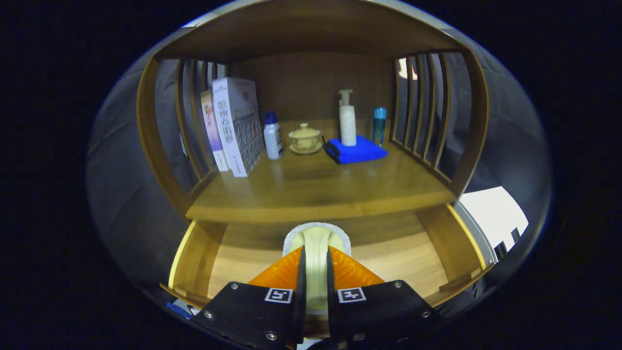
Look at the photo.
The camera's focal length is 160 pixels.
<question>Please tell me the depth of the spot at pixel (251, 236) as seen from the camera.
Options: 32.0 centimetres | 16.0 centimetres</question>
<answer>32.0 centimetres</answer>
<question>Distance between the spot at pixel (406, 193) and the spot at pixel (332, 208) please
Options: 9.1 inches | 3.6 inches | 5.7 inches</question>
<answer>5.7 inches</answer>
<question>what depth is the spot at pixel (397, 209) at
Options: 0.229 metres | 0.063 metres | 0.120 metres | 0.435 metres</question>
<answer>0.229 metres</answer>
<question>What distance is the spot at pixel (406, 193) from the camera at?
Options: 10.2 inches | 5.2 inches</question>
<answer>10.2 inches</answer>
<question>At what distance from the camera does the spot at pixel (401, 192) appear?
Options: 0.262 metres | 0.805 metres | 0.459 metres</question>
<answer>0.262 metres</answer>
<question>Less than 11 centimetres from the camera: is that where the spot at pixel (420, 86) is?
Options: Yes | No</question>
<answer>No</answer>
